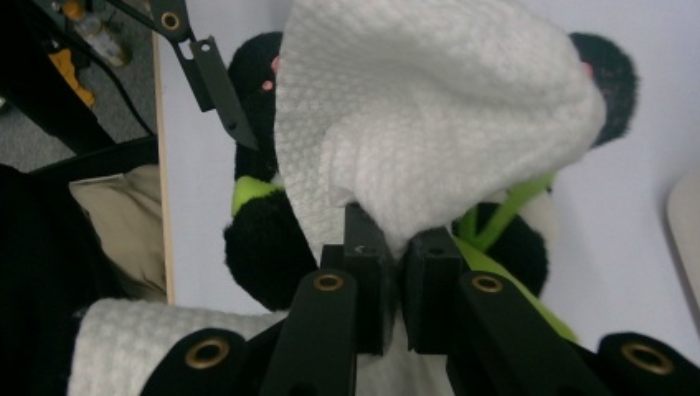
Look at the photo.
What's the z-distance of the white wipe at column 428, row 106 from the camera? Approx. 84mm.
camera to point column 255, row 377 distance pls Approx. 56mm.
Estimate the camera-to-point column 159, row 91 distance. Approx. 268mm.
